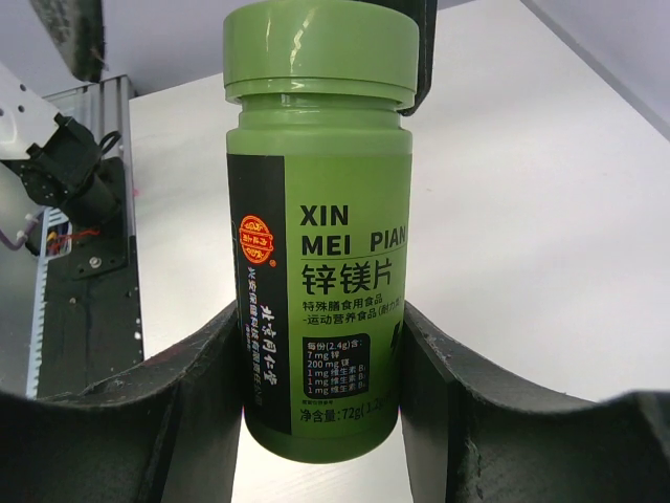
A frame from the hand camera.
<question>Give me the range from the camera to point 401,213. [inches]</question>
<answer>4.2</answer>
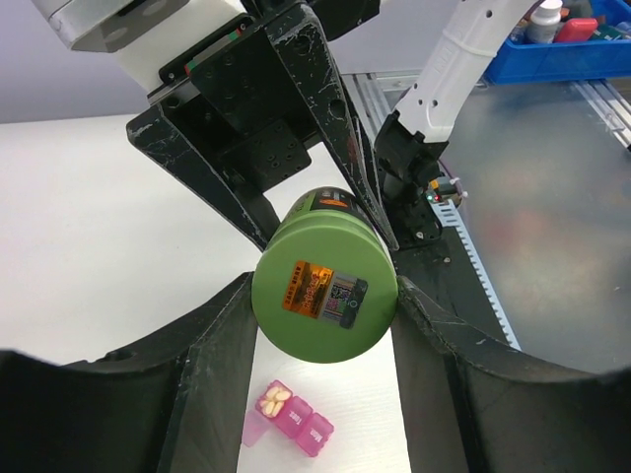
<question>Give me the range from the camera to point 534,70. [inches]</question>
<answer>30.1</answer>
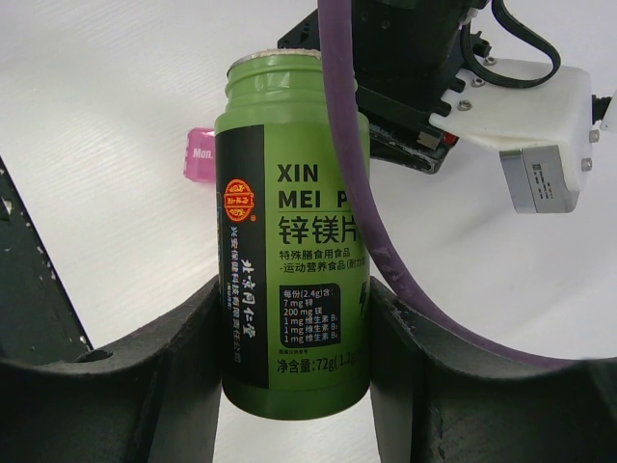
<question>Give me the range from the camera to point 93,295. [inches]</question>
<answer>11.4</answer>
